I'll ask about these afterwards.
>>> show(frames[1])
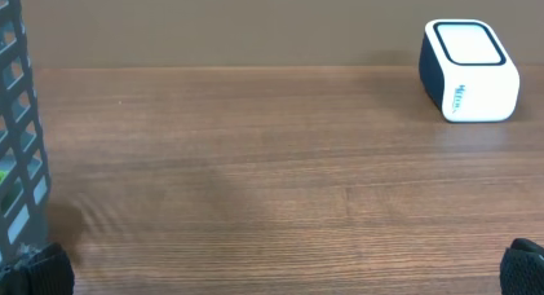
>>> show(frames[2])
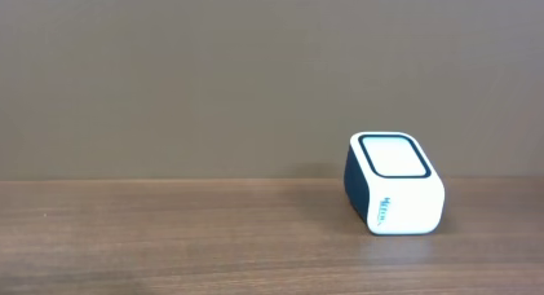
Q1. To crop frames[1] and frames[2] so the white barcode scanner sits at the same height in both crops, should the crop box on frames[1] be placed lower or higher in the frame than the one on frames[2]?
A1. higher

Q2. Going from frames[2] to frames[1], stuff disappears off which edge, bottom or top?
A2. top

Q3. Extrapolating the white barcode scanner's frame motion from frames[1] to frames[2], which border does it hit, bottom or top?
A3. bottom

